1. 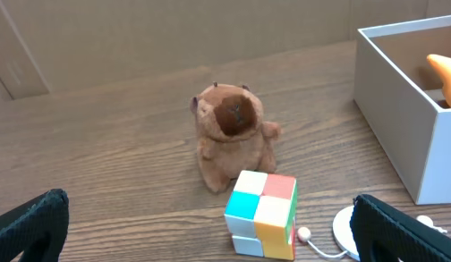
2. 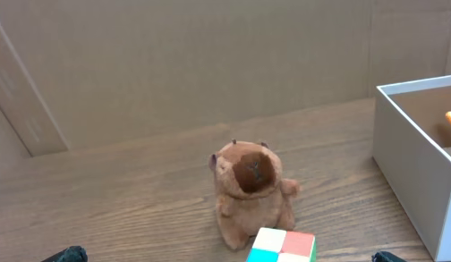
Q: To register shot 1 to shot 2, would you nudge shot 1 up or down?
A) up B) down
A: B
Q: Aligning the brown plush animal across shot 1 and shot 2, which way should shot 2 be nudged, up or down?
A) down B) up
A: B
